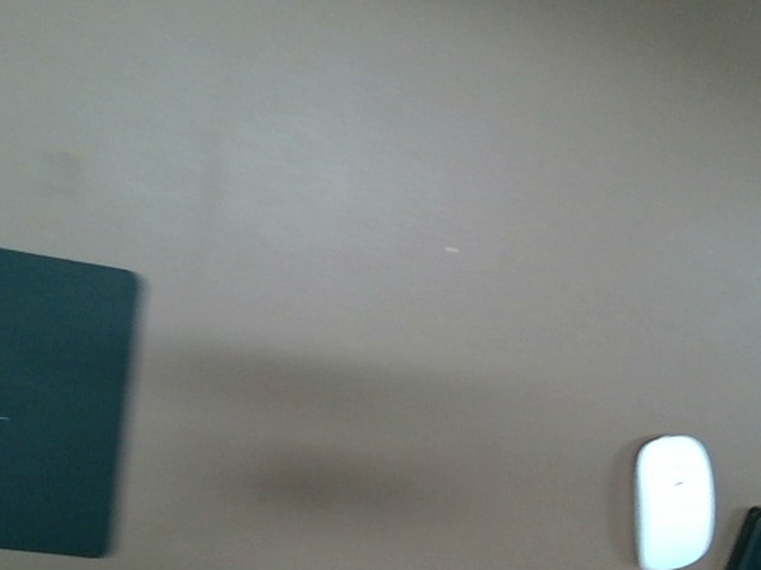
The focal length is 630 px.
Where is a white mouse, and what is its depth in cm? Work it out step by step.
Position in the image: (672, 471)
Edge pixels: (675, 436), (675, 569)
Size in the image = 569 − 436 = 133 px
Real size ≈ 10.7 cm
Distance = focal length × real size ÷ size in the image = 630 × 10.7 ÷ 133 = 50.7 cm
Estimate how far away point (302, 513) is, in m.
0.466
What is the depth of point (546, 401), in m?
0.475
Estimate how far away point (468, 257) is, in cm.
44.7
